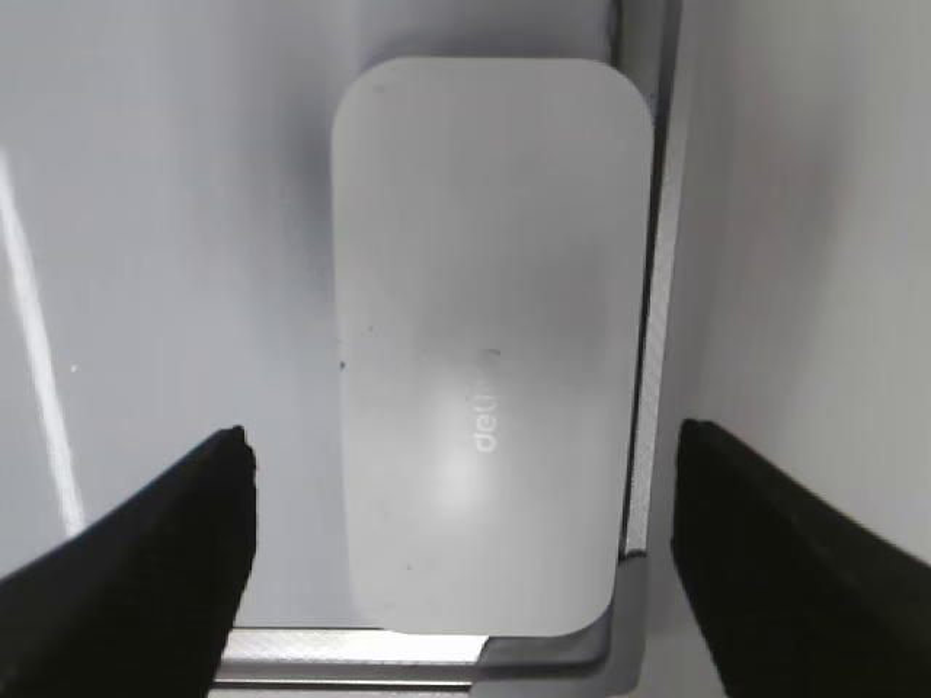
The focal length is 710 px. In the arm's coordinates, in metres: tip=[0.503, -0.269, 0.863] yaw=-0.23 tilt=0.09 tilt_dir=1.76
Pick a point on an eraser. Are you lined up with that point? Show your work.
Eraser: at (486, 349)
Where the gripper would land: (464, 375)
Offset right in the picture: about 0.005 m
Offset up in the picture: about 0.005 m
Picture right, in the arm's axes = (cos(yaw), sin(yaw)) = (cos(-0.23), sin(-0.23)) = (0.974, -0.228)
Picture up, in the arm's axes = (-sin(yaw), cos(yaw)) = (0.228, 0.974)
Move = offset right * picture right + offset up * picture up = 0.005 * (0.974, -0.228) + 0.005 * (0.228, 0.974) = (0.006, 0.004) m
New position = tip + move = (0.503, -0.269) + (0.006, 0.004) = (0.509, -0.265) m
Length of the move = sqrt(0.006^2 + 0.004^2) = 0.007 m
Lined up (within 0.02 m)? 0.007 < 0.02, so yes
